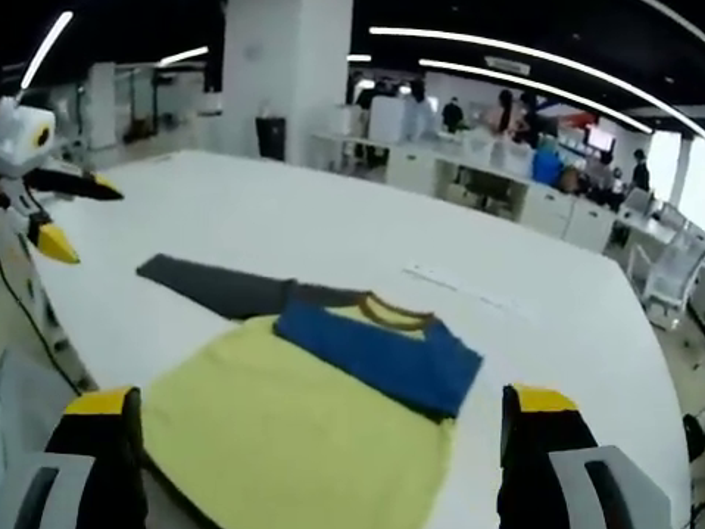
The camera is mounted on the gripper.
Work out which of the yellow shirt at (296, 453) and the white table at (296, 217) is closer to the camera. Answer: the yellow shirt
